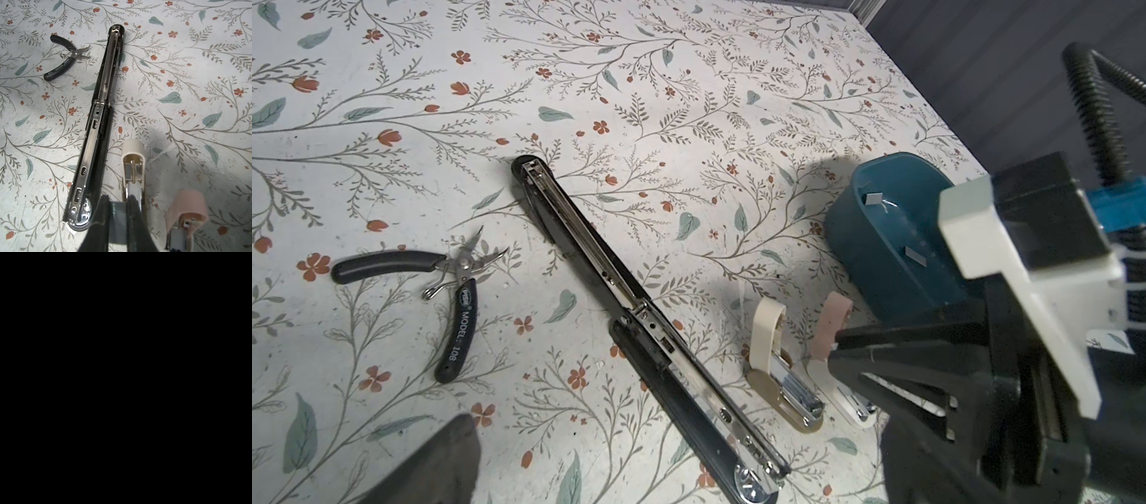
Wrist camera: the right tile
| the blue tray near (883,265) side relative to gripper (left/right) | right |
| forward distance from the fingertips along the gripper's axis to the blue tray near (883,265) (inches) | 9 |
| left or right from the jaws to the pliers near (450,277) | left |
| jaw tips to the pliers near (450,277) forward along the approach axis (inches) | 7 |
